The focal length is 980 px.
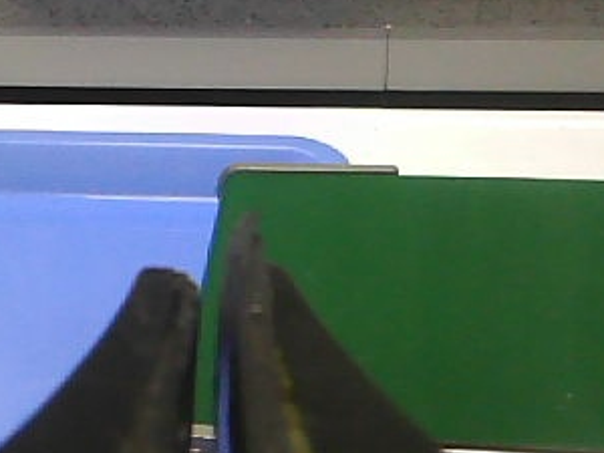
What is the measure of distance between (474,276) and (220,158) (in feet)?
0.622

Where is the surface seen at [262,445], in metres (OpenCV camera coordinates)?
(-0.003, 0.016, 0.077)

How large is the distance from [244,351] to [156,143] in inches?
17.72

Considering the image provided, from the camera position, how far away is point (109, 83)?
2.090 ft

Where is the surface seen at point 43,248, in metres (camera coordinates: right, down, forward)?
(-0.134, 0.012, 0.507)

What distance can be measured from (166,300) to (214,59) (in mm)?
535

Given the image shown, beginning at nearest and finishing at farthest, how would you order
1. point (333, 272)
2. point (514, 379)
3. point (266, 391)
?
1. point (266, 391)
2. point (514, 379)
3. point (333, 272)

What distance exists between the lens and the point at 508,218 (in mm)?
416

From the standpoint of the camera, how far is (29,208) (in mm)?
537

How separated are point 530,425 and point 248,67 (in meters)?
0.351

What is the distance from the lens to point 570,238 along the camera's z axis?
0.405 meters

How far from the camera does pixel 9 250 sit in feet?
1.664

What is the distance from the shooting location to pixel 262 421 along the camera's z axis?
0.261 feet

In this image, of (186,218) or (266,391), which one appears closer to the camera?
(266,391)

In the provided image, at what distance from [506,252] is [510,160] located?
188mm

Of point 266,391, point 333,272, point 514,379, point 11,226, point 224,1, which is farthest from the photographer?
point 224,1

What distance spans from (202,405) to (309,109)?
0.339 m

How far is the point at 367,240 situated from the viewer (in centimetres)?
40.5

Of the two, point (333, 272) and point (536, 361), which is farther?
point (333, 272)

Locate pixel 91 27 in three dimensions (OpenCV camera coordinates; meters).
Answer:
(-0.133, -0.125, 0.608)

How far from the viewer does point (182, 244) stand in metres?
0.510

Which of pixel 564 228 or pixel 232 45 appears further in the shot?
pixel 232 45

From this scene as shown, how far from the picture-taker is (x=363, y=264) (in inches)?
15.46
